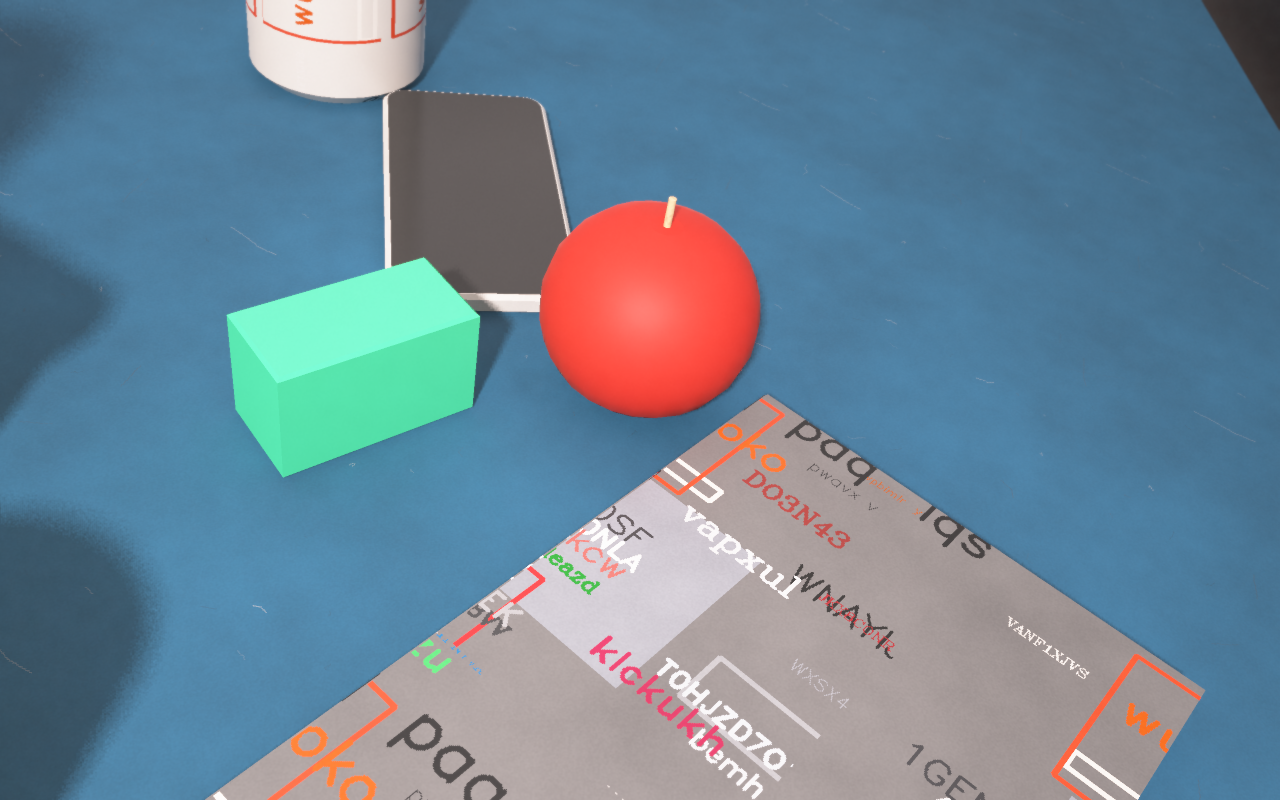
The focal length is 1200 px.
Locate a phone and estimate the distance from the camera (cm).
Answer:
[473,193], 48.0 cm

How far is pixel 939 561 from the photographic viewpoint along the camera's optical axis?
359mm

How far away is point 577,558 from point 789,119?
32.0 cm

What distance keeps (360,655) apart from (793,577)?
0.123 m

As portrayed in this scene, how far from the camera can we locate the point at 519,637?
0.315 m

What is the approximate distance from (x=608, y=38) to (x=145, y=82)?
0.227 m

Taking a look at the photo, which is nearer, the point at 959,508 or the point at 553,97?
the point at 959,508

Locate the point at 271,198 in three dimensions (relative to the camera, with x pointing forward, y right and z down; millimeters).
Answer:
(470, -145, -79)

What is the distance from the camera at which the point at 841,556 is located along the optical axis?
0.354 meters

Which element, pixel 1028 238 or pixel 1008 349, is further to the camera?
pixel 1028 238

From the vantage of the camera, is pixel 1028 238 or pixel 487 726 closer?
pixel 487 726

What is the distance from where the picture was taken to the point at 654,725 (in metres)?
0.302

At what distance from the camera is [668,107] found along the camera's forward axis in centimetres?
57.5

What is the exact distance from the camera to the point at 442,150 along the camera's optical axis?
1.640ft

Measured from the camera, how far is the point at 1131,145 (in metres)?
0.622

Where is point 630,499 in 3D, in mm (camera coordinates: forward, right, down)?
(358, -3, 30)

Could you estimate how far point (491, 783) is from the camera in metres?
0.283

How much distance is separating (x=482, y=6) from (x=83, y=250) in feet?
0.893
